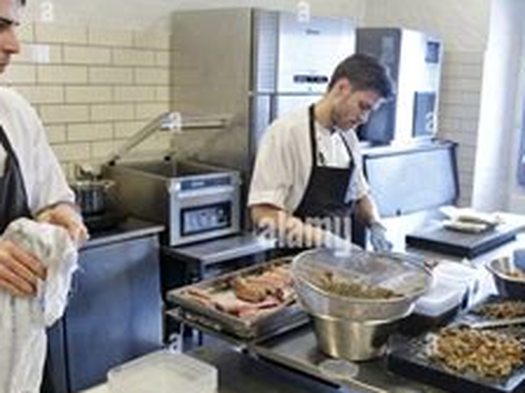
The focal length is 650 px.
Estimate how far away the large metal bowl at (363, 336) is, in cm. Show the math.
Edges: (311, 319), (402, 319)
Real span ≈ 24.1 cm
Apparent span = 402 − 311 = 91 px
Depth = focal length × real span ÷ apparent span = 650 × 24.1 ÷ 91 = 172.1 cm
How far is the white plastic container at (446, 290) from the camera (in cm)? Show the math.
Edges: (460, 263), (433, 318)
Real span ≈ 19.3 cm
Apparent span = √((460 − 433)² + (318 − 263)²) = 61 px
Depth = focal length × real span ÷ apparent span = 650 × 19.3 ÷ 61 = 205.7 cm
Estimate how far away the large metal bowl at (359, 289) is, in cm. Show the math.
Edges: (288, 268), (431, 284)
Real span ≈ 40.8 cm
Apparent span = √((431 − 288)² + (284 − 268)²) = 144 px
Depth = focal length × real span ÷ apparent span = 650 × 40.8 ÷ 144 = 184.2 cm
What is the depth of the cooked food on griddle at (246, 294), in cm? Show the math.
Edges: (184, 295), (287, 267)
Real span ≈ 32.2 cm
Apparent span = √((287 − 184)² + (295 − 267)²) = 107 px
Depth = focal length × real span ÷ apparent span = 650 × 32.2 ÷ 107 = 195.6 cm
